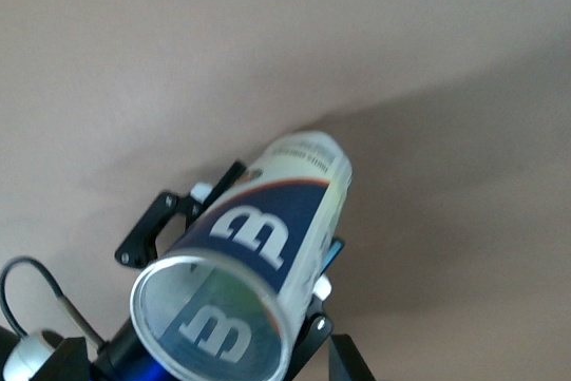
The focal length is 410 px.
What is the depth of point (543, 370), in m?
0.354
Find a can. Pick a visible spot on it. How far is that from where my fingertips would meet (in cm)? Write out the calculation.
Where the fingertips would meet: pixel (208, 342), depth ≈ 16.4 cm
Can: pixel (217, 307), depth ≈ 20.8 cm
Forward = object depth - fingertip depth = 20.8 - 16.4 = 4.4 cm
Right of the fingertips ≈ 0.2 cm
Down from the fingertips ≈ -0.2 cm
Straight-line distance = √(forward² + right² + down²) = √(4.4² + 0.2² + (-0.2)²) = 4.4 cm
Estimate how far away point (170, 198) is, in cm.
26.3
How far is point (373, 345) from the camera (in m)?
0.407
